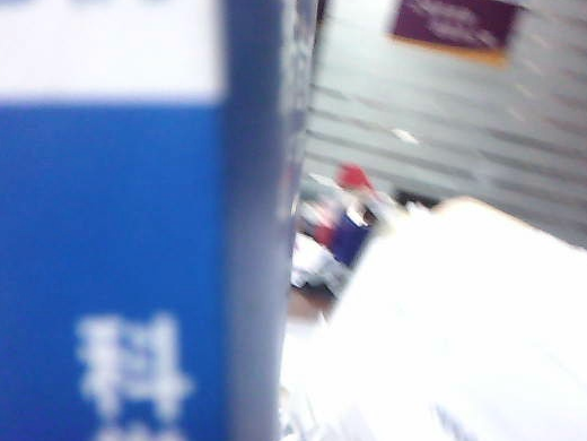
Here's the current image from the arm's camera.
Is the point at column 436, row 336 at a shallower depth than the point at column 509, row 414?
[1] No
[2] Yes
1
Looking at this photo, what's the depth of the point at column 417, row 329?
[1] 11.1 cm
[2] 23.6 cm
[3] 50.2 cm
2
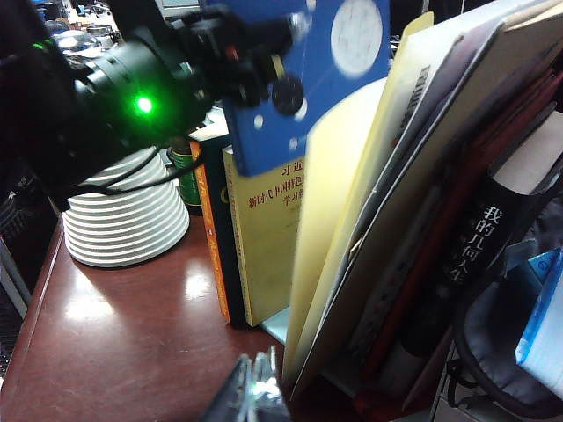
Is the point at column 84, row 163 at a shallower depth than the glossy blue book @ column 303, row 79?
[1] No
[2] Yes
2
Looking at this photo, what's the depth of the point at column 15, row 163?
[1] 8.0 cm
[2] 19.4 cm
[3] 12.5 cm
2
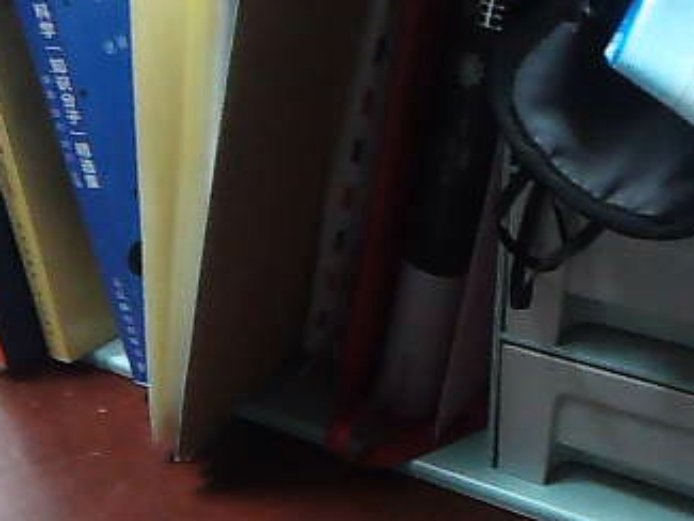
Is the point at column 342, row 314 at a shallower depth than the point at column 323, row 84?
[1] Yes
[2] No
2
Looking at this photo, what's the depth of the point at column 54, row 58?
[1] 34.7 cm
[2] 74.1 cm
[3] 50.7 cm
1
